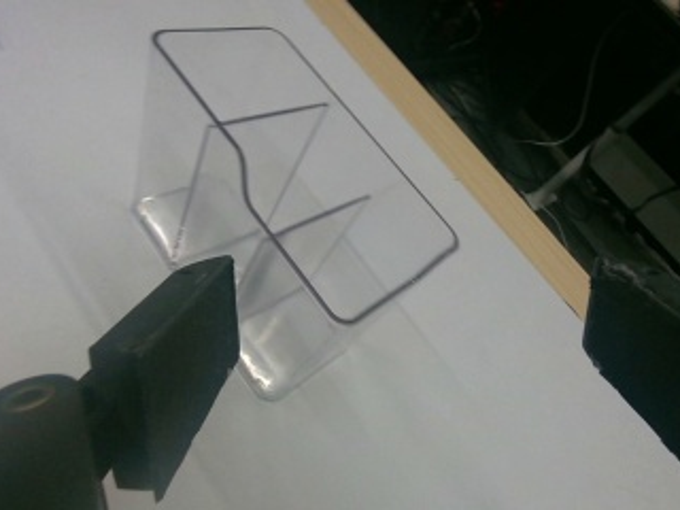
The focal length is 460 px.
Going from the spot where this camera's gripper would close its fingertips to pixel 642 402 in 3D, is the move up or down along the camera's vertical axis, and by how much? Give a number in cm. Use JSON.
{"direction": "down", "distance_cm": 1.7}

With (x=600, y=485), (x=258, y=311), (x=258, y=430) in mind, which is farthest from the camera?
(x=600, y=485)

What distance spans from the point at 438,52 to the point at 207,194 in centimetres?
171.4

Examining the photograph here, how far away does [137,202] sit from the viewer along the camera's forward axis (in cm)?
23.4

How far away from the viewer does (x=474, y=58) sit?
1.750 meters

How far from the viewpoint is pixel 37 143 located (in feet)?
0.784

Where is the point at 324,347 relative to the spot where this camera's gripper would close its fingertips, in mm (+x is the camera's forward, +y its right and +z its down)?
(54, -21, 25)

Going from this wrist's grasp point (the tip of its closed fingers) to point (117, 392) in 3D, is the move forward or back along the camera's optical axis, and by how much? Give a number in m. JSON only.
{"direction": "back", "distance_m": 0.046}

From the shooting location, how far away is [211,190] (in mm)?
175

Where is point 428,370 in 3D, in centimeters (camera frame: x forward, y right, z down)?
(26.3, 5.1, 6.7)

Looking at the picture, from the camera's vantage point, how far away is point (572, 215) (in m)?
1.690

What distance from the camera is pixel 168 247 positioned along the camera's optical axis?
0.746 ft

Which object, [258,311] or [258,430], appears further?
[258,430]

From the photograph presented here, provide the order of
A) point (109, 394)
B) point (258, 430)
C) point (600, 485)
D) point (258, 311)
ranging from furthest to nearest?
point (600, 485) → point (258, 430) → point (258, 311) → point (109, 394)

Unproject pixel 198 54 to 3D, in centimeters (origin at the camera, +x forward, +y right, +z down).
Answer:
(18.7, -5.6, -8.0)

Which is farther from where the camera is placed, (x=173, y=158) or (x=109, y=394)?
(x=173, y=158)

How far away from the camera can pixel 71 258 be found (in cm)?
21.5

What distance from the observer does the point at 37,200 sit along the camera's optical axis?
0.732 ft

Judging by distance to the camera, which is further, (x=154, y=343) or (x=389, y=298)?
(x=389, y=298)

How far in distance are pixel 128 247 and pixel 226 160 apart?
0.097 meters

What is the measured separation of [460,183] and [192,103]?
26.3 centimetres

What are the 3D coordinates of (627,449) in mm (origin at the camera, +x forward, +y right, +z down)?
(294, 192, 130)

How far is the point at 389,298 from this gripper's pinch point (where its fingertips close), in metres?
0.055

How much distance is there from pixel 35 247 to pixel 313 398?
0.143m

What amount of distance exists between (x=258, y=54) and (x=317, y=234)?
84 millimetres

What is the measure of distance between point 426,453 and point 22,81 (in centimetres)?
29.1

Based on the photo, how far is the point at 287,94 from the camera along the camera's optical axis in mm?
205
